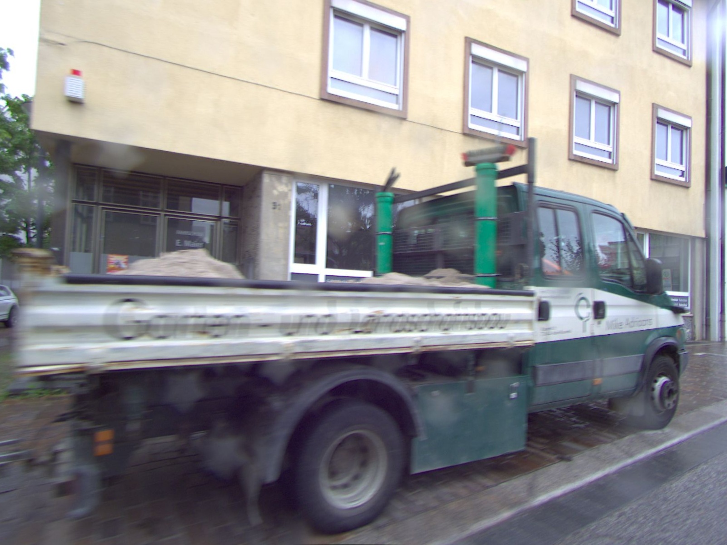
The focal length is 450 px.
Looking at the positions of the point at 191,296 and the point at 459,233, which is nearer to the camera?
the point at 191,296

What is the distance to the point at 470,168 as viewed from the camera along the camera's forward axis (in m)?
3.63

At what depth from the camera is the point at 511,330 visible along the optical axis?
331 cm

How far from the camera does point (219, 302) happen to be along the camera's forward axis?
2.15 m

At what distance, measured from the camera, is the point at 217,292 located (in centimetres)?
217

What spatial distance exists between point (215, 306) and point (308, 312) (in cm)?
48

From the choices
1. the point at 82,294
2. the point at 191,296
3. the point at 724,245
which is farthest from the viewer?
the point at 724,245

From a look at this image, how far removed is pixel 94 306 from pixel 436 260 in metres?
3.07

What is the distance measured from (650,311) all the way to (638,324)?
289 mm

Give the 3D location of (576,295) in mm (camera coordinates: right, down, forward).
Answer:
(1873, 196, 3987)

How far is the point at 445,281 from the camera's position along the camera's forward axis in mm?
3363

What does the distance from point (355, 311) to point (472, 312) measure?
958mm

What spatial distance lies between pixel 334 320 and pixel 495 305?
50.6 inches

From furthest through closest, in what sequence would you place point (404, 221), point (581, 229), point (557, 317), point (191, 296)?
point (404, 221) > point (581, 229) > point (557, 317) > point (191, 296)

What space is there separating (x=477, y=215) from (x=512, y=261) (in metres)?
0.45

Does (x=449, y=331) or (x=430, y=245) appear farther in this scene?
(x=430, y=245)

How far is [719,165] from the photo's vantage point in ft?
42.7

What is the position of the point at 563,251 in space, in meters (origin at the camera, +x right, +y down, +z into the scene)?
(1.80, -0.18, 4.08)

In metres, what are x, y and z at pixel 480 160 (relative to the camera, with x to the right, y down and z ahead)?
(0.93, -0.86, 3.61)

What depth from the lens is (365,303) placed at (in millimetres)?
2596

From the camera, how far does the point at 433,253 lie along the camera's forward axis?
4403 mm

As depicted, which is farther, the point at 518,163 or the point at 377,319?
the point at 518,163

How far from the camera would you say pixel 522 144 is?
3.51 metres
